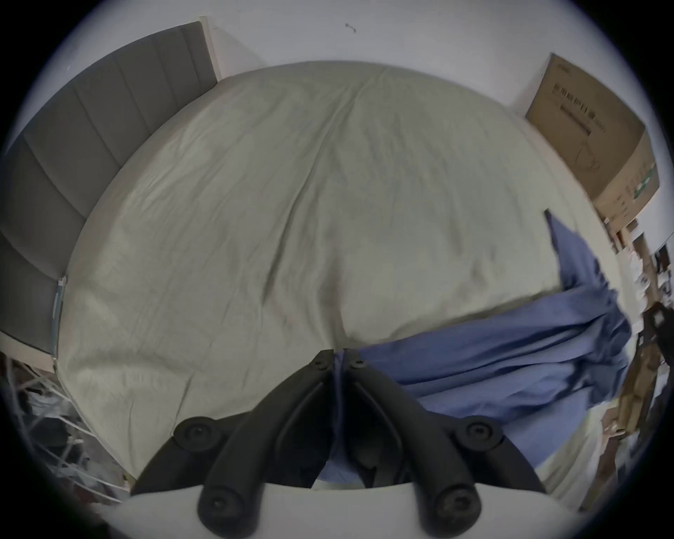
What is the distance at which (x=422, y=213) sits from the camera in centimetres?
14.8

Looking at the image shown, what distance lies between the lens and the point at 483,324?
124mm

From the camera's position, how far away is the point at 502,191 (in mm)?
159

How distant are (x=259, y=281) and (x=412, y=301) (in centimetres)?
10.7

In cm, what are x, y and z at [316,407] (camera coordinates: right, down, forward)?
(-0.9, 5.7, 6.9)

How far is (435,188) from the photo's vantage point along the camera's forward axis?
6.22 inches

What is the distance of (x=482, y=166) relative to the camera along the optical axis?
17.4 centimetres

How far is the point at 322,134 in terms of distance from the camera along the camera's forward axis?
19.3cm

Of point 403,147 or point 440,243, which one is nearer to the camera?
point 440,243

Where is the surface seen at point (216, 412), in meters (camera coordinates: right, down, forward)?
(-0.096, 0.114, 0.113)

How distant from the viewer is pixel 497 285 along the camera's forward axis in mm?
123

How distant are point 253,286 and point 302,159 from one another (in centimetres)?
13.1

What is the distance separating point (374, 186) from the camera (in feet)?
0.52

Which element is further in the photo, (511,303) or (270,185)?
(270,185)

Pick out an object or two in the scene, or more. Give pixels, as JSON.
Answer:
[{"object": "grey padded headboard", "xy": [83, 146]}]

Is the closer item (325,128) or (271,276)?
(271,276)

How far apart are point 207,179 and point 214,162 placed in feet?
0.10

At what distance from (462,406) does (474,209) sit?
0.557ft
